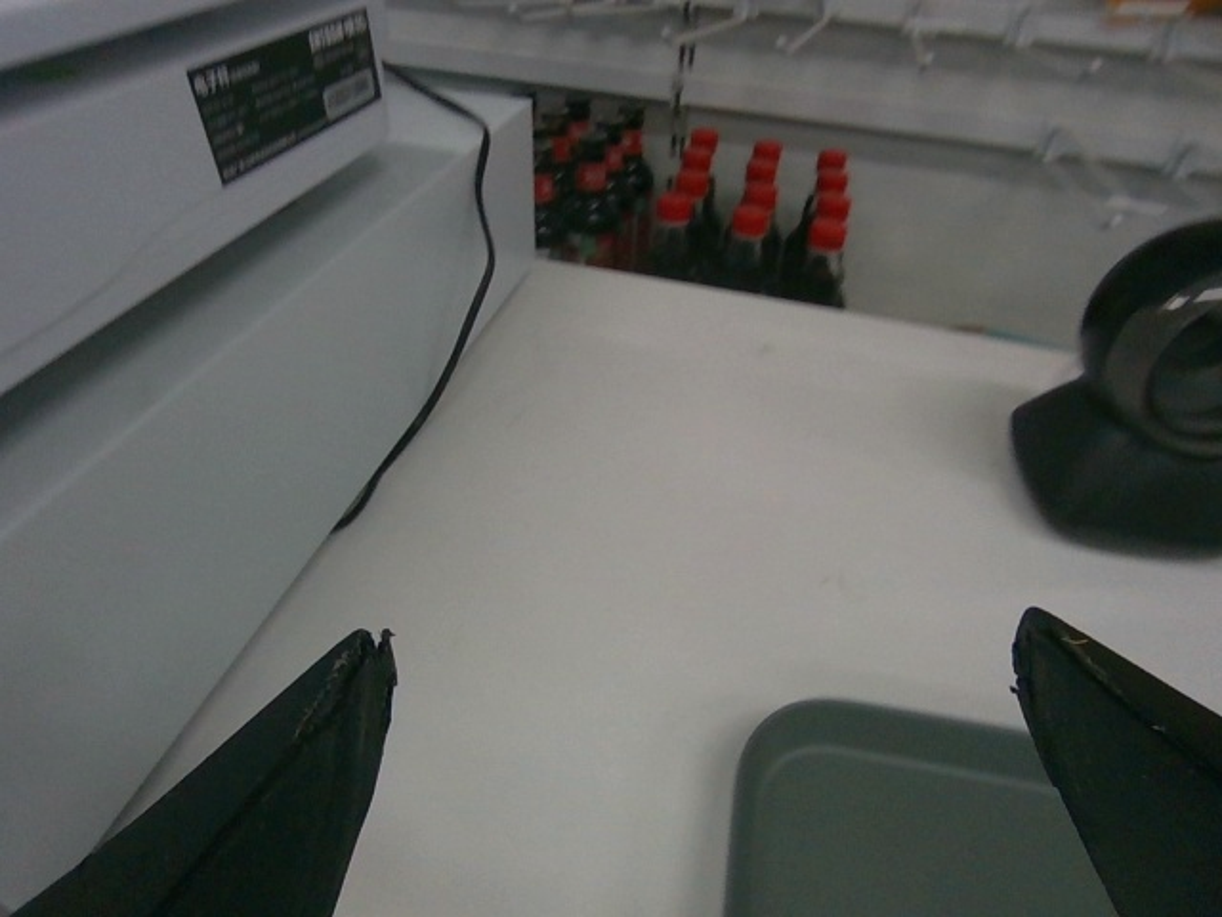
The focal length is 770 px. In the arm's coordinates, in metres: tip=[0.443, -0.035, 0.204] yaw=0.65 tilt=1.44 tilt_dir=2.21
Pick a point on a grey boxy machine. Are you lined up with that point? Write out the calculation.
Grey boxy machine: at (170, 327)
Spot straight below the gripper: below the image
Gap right in the image ≈ -0.143 m
Gap up in the image ≈ 0.150 m
Image right, in the arm's axes = (cos(yaw), sin(yaw)) = (cos(0.65), sin(0.65)) = (0.796, 0.605)
Image up, in the arm's axes = (-sin(yaw), cos(yaw)) = (-0.605, 0.796)
Move = gap right * image right + gap up * image up = -0.143 * (0.796, 0.605) + 0.150 * (-0.605, 0.796) = (-0.205, 0.033) m
Goal = tip + move = (0.443, -0.035) + (-0.205, 0.033) = (0.238, -0.002) m
Length of the move = sqrt((-0.205)^2 + 0.033^2) = 0.208 m
Lined up (within 0.02 m)? 0.208 >= 0.02, so no
